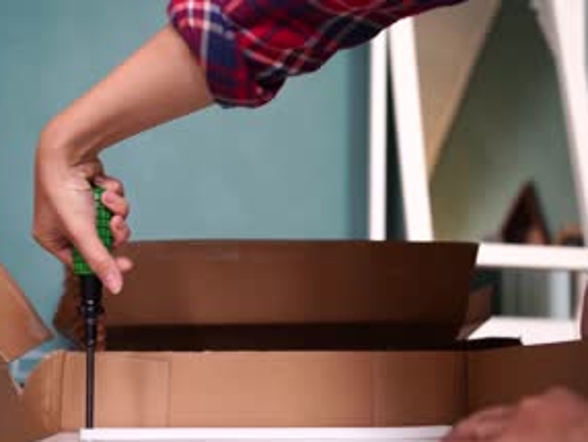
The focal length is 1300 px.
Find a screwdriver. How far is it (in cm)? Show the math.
Position in the image: (91, 301)
Opposite edges: (85, 426), (97, 188)
Apparent size = sqrt((97 - 85)^2 + (426 - 188)^2) = 238 px
True size: about 20.0 cm
Distance = focal length * true size / apparent size = 1300 * 20.0 / 238 = 109.2 cm
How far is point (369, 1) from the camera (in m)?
0.94
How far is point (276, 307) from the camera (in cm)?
125.2
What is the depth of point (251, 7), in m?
0.94
